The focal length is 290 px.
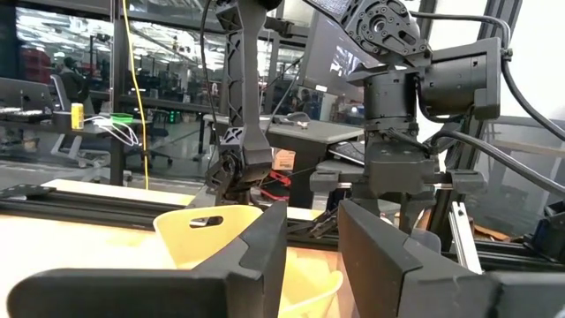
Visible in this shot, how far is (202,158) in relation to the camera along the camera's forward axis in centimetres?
369.1

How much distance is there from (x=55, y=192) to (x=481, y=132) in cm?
73.0

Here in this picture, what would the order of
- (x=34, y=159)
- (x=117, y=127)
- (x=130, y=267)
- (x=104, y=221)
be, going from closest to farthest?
1. (x=130, y=267)
2. (x=104, y=221)
3. (x=117, y=127)
4. (x=34, y=159)

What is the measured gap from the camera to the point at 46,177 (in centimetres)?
264.8

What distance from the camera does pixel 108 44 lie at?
2966 millimetres

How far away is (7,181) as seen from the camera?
2463mm

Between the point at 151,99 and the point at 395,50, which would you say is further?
the point at 151,99

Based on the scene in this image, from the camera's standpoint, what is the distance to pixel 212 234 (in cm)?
38.6

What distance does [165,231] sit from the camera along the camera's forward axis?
0.34 m

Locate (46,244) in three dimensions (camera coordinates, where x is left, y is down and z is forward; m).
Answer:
(0.324, 0.112, 0.383)

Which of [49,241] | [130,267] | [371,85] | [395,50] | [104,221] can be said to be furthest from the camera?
[104,221]

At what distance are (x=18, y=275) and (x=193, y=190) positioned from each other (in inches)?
109.44

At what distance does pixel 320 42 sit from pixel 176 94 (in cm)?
294.2

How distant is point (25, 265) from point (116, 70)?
3127mm

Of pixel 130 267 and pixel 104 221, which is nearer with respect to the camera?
pixel 130 267

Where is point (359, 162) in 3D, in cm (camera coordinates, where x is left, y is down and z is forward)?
(-21.5, 0.1, 82.2)

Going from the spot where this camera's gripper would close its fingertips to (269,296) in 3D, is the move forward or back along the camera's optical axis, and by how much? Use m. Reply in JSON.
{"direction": "back", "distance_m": 0.045}

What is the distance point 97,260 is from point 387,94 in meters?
0.41

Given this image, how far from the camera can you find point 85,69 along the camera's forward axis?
2968mm

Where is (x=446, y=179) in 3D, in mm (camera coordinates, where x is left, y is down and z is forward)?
(-166, 18, 292)

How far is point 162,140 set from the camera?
11.458 feet

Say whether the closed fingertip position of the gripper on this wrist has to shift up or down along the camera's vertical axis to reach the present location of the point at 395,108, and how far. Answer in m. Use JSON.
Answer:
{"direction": "up", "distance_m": 0.076}

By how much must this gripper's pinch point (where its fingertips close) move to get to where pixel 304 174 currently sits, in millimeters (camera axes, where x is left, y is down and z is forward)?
(-46, 18, 734)

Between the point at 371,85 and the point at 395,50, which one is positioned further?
the point at 371,85

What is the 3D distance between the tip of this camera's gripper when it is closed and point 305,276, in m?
0.23

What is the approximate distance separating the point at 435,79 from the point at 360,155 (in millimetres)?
593

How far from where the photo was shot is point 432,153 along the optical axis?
11.23 inches
